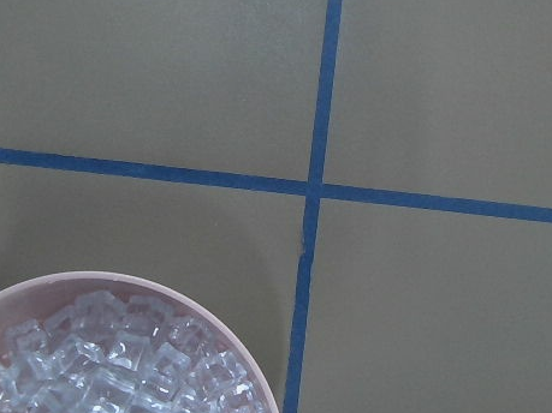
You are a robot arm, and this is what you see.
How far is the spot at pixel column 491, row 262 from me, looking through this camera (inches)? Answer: 15.3 in
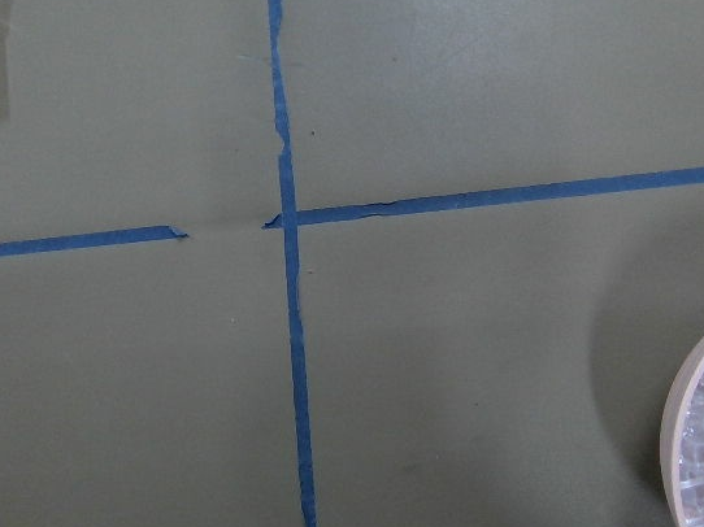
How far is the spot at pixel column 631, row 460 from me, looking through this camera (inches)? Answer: 14.5 in
